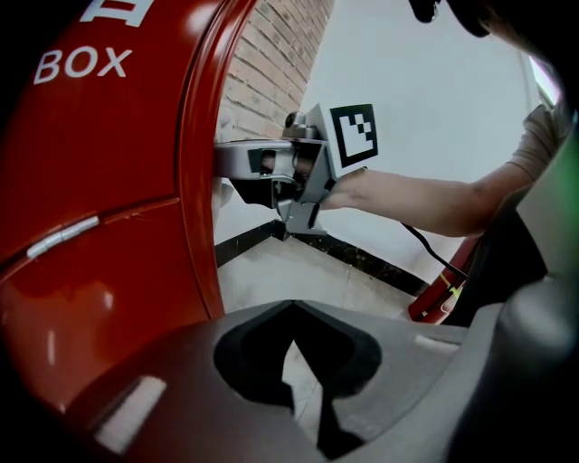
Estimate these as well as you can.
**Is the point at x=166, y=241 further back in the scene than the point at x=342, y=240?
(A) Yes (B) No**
B

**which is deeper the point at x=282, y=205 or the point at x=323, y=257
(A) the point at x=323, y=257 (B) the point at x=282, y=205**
A

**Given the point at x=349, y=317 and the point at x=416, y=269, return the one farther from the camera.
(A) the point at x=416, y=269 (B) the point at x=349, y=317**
A

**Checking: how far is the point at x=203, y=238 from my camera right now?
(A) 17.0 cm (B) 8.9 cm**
B

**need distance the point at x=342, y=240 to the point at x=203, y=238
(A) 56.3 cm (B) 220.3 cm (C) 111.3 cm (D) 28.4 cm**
A

